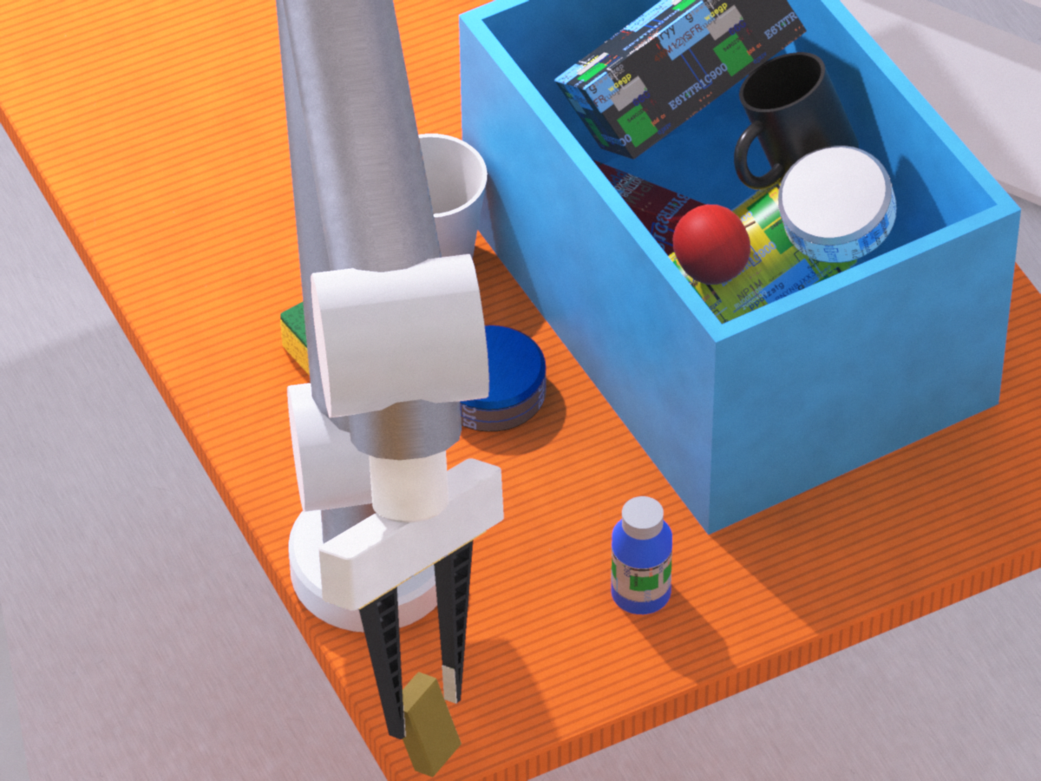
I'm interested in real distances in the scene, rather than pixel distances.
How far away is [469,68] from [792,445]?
0.388m

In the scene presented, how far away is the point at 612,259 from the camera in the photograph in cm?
325.9

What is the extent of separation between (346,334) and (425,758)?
32.6 centimetres

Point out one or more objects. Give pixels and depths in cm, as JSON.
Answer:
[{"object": "mug", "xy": [789, 115], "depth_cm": 327.7}, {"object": "box", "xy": [672, 67], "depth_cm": 330.8}]

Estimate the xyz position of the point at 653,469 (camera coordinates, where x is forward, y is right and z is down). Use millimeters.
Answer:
(3345, 101, 60)

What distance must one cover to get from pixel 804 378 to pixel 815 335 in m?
0.045

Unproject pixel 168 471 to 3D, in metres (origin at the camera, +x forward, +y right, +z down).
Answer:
(4.363, -0.348, 0.080)

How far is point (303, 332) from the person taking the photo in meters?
3.386

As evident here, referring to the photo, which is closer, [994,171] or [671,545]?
[671,545]

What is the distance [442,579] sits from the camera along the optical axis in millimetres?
2885

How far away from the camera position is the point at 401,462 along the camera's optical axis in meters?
2.797

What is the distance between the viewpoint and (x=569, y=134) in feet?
10.727

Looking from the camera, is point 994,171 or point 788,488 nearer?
point 788,488

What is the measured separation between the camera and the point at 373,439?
2.784m

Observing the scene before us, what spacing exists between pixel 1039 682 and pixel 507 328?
0.995 m

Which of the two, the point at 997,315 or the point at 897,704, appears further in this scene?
the point at 897,704

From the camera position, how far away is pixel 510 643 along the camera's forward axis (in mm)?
3239

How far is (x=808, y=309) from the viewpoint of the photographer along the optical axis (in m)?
3.166
